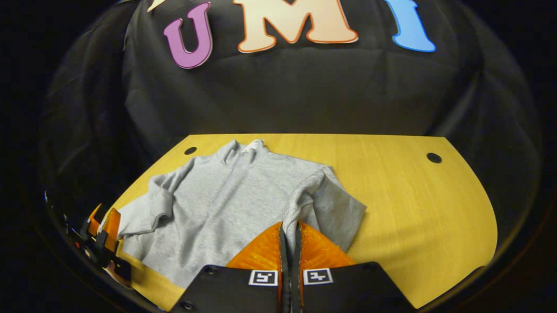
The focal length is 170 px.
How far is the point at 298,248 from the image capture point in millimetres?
97

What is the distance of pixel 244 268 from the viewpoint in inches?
2.84

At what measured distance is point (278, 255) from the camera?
0.289 feet

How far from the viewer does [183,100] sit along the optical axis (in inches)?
25.65

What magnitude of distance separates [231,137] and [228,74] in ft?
0.975

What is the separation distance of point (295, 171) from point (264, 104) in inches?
12.67

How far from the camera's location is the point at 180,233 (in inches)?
11.60

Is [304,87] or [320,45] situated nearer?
[320,45]

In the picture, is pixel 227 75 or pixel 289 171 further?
pixel 227 75

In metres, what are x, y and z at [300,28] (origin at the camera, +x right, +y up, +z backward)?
(0.060, 0.453, -0.375)

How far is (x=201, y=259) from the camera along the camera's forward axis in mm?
246

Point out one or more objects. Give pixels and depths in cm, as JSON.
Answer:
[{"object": "grey sweatshirt", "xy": [226, 208], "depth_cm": 34.3}, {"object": "desk", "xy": [415, 208], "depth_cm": 26.3}]

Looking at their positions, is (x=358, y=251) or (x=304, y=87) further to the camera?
(x=304, y=87)

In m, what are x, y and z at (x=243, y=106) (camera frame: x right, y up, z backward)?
(-0.137, 0.217, -0.619)

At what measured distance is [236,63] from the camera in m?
0.500

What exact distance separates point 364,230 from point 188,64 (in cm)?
83.3

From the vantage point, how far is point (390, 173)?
1.224 ft

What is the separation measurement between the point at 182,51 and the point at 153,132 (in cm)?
53.9
